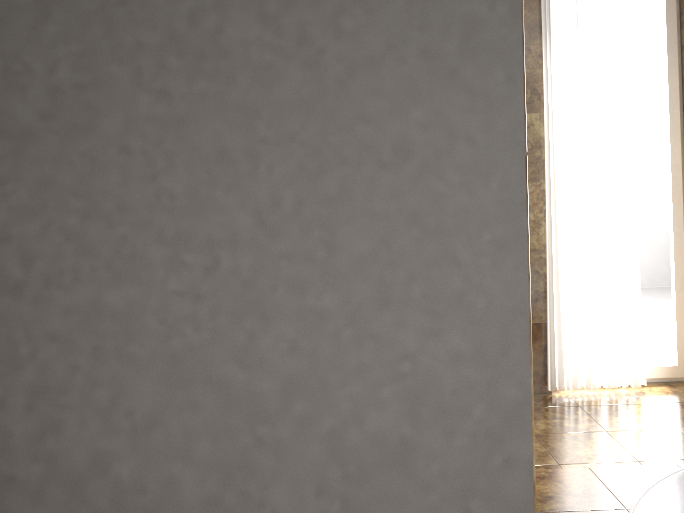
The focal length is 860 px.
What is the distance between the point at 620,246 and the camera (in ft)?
15.0

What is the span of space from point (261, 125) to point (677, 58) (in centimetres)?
452

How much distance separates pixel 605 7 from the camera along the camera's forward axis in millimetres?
4389

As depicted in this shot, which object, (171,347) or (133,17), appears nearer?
(133,17)

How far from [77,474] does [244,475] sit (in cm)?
11

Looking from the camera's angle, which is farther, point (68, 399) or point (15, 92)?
point (68, 399)

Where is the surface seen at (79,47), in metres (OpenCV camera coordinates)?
(-0.18, -0.14, 0.56)

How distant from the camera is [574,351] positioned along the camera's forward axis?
4608 millimetres

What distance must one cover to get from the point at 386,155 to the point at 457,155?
0.16 feet

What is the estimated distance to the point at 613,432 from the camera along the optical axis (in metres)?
4.16

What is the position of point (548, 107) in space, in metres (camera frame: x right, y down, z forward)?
(1.06, -0.76, 4.42)

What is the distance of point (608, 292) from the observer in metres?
4.62

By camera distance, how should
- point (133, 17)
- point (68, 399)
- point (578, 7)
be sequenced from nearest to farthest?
point (133, 17) → point (68, 399) → point (578, 7)

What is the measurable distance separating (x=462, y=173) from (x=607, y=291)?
4.20 metres

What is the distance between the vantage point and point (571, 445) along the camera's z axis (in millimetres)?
4018

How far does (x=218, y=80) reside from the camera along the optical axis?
1.86 ft

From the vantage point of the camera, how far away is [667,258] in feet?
24.1

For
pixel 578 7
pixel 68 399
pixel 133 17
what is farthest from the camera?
pixel 578 7

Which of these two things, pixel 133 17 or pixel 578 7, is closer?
pixel 133 17

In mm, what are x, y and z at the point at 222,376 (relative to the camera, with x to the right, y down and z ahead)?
(-80, 77, 602)

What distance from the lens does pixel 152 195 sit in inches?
22.8

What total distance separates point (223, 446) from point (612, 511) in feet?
9.14

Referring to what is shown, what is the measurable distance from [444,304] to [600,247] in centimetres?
416
